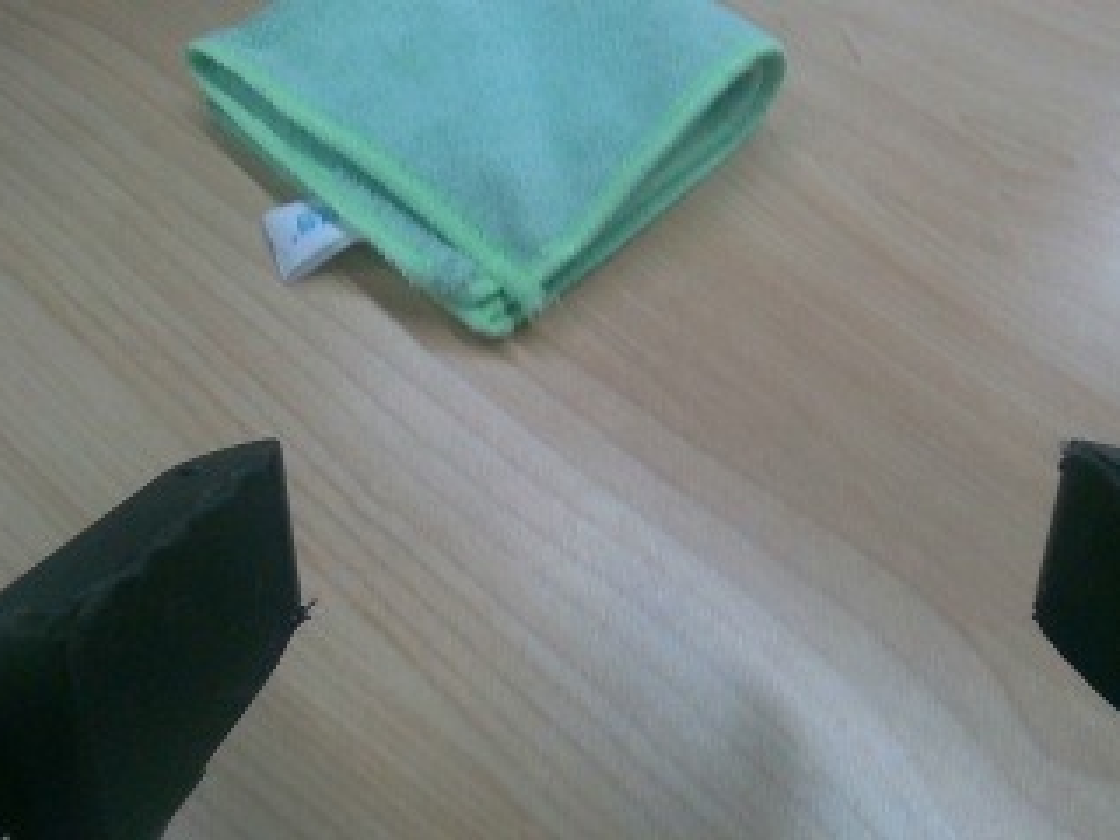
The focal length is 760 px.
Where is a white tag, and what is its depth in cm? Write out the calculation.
Position in the image: (306, 232)
Edge pixels: (274, 253), (331, 213)
Size in the image = sqrt((331 - 274)^2 + (253 - 213)^2) = 70 px
Actual size ≈ 1.9 cm
Depth = focal length * actual size / size in the image = 760 * 1.9 / 70 = 20.6 cm
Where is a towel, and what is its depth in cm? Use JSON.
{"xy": [498, 131], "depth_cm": 19.4}
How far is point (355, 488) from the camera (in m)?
0.17
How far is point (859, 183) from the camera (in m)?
0.22
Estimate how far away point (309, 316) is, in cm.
19.3
